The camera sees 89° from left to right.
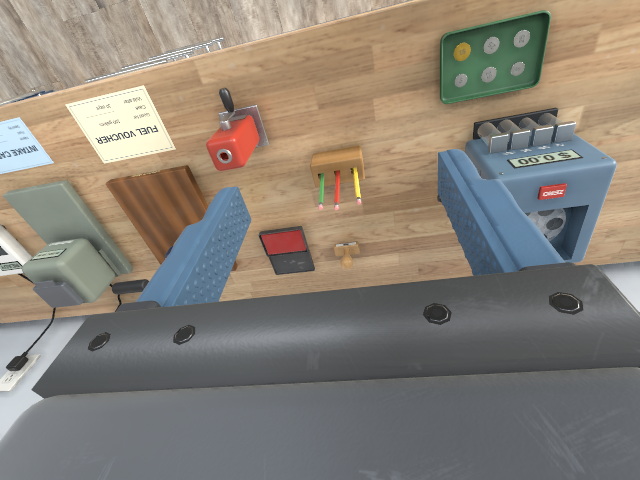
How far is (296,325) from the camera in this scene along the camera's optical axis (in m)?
0.063

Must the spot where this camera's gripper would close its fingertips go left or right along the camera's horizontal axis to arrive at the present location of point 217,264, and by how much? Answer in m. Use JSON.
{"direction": "left", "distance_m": 0.047}

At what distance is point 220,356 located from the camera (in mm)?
61

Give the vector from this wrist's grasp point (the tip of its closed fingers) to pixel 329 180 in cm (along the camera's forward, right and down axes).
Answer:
(48.5, 1.1, -9.3)

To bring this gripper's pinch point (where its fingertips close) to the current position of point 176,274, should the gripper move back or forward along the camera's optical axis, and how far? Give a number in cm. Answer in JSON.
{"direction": "back", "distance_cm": 4.5}

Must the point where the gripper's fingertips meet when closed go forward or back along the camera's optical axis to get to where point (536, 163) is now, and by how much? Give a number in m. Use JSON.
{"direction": "forward", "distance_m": 0.350}

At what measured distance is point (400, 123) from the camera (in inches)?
24.30

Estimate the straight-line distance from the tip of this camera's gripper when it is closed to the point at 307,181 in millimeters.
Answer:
567

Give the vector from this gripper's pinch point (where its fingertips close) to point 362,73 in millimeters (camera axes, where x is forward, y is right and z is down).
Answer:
(419, 67, -269)

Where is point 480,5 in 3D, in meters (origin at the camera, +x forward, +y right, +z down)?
(0.500, 0.247, -0.361)

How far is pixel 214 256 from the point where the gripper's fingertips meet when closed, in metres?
0.063

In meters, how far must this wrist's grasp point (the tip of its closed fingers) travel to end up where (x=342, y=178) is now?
0.491

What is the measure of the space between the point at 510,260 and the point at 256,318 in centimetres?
6.4

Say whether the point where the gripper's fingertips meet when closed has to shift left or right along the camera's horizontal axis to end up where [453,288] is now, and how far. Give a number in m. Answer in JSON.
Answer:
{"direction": "right", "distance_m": 0.018}

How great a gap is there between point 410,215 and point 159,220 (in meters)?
0.592

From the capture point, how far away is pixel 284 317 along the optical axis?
0.065 metres

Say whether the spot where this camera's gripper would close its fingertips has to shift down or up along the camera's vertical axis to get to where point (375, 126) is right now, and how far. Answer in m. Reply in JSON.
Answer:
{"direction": "up", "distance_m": 0.195}

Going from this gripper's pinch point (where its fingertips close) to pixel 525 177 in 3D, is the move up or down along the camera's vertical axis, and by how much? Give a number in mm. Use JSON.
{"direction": "up", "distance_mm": 70}

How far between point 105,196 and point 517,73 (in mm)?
890

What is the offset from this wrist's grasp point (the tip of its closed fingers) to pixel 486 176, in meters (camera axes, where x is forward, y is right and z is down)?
(0.373, 0.262, -0.079)
